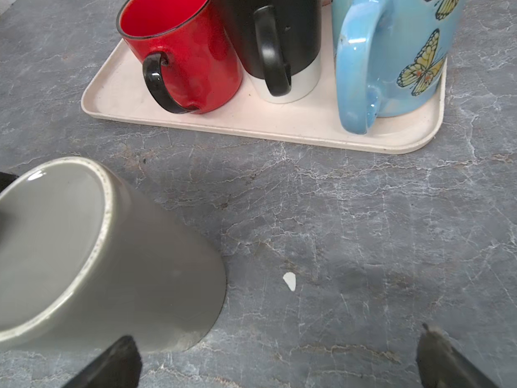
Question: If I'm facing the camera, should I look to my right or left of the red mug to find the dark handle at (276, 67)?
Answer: left

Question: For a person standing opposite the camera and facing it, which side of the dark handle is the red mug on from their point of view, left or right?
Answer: right

